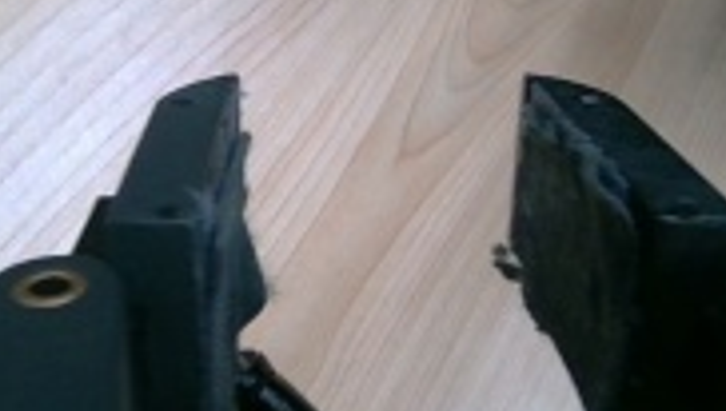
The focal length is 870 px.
I want to know how far the point at x=169, y=21 is from the camera. No need to be exact. Use a full sentence.
Answer: The estimated depth of the point at x=169, y=21 from the camera is 9 inches.
i need the depth for the point at x=700, y=53
No need to be exact. Use a full sentence.
Answer: The point at x=700, y=53 lies at roughly 12 inches from the camera.
What's the camera's distance to the point at x=193, y=69? No need to be exact. Use a full sentence.
Answer: Looking through the camera, the point at x=193, y=69 is about 9 inches away.
Quick one: depth of the point at x=576, y=205? No need to be exact. Use a full sentence.
Answer: The photo places the point at x=576, y=205 at a depth of 4 inches.
the point at x=205, y=241 or the point at x=285, y=85 nearer to camera
Use a full sentence.
Answer: The nearer to the camera, of the point at x=205, y=241 and the point at x=285, y=85, is the point at x=205, y=241.
Straight-line distance, the point at x=700, y=53 to the point at x=576, y=205? No need to be exact. Use a full sentence.
Answer: The 3D distance between the point at x=700, y=53 and the point at x=576, y=205 comes to 10 inches.
